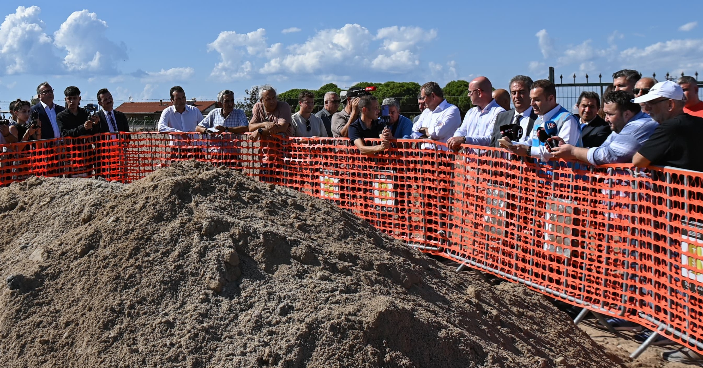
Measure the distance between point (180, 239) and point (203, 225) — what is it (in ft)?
0.48

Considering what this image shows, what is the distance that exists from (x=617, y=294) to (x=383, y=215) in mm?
2642

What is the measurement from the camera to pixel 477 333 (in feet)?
12.4

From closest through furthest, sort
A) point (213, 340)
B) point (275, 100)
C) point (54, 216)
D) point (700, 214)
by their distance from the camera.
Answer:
1. point (213, 340)
2. point (54, 216)
3. point (700, 214)
4. point (275, 100)

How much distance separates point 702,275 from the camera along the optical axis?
4.99m

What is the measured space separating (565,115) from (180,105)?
5.32 m

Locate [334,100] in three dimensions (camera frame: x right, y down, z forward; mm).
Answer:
(-257, -1172, 9641)

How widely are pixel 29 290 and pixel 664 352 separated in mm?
4405

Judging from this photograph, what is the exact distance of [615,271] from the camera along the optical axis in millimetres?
5626

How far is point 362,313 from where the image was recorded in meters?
3.23

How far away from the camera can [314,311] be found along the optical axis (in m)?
3.25

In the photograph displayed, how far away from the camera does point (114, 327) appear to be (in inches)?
122

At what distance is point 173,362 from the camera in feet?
9.68

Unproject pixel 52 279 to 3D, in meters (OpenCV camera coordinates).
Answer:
(-1.55, 0.50, 3.40)

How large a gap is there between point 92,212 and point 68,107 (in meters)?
5.93

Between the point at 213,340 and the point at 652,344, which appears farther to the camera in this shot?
the point at 652,344

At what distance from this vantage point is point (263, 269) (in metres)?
3.52

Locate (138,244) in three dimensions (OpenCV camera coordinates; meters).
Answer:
(-1.13, 0.32, 3.54)

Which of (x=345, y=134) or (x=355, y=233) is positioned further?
(x=345, y=134)

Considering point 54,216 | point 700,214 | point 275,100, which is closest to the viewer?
point 54,216

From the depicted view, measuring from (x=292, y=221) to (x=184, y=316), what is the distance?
1.22 m

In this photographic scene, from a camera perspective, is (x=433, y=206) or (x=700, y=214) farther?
(x=433, y=206)

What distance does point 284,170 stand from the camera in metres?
8.56
